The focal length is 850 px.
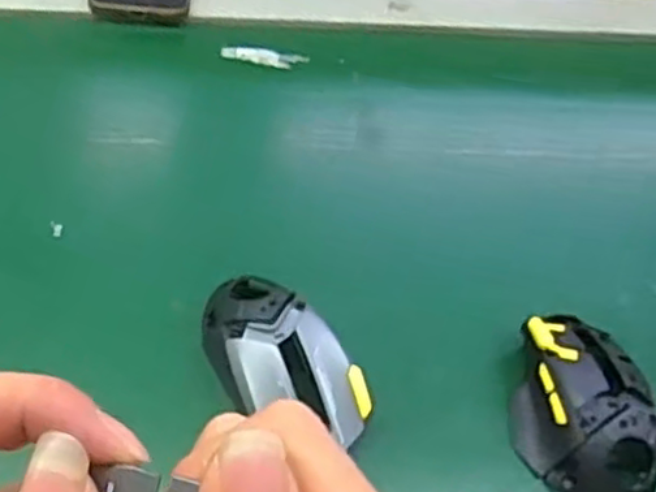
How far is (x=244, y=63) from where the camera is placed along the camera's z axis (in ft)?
2.10

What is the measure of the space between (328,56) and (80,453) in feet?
1.73

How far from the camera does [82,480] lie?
16.3 cm

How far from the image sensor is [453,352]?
539 mm

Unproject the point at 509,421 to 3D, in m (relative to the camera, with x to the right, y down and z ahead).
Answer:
(0.098, 0.098, 0.503)

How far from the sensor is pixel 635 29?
2.426 feet

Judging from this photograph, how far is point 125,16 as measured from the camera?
2.067 feet

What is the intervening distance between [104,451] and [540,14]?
62.8 centimetres

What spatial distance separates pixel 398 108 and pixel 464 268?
0.451 ft

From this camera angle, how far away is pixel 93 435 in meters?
0.17

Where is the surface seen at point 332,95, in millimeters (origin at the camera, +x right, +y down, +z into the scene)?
(0, -110, 639)

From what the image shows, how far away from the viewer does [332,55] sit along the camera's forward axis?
2.158ft

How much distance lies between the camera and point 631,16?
2.437 feet

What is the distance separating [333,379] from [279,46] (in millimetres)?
296

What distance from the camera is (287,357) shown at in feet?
1.50

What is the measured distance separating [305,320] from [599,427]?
159 mm

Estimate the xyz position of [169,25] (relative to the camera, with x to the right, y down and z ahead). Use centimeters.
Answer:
(-12.0, -16.7, 63.7)
